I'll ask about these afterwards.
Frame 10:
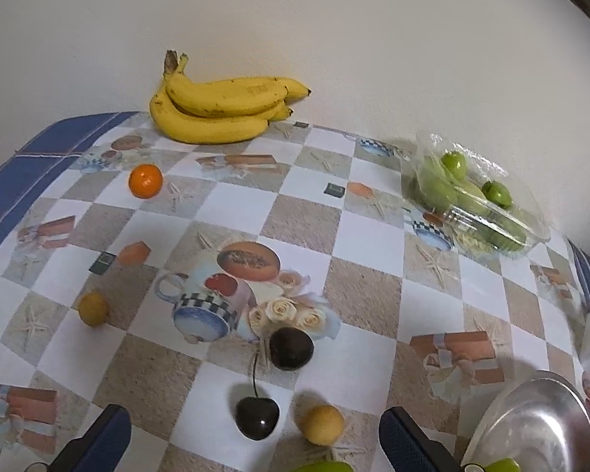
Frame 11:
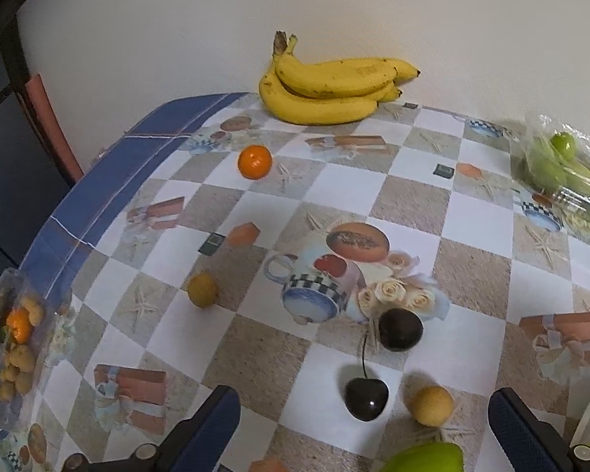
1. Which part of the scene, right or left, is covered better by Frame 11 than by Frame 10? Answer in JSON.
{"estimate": "left"}
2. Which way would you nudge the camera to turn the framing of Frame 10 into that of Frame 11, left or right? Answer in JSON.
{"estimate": "left"}
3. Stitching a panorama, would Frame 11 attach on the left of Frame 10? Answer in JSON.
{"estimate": "yes"}
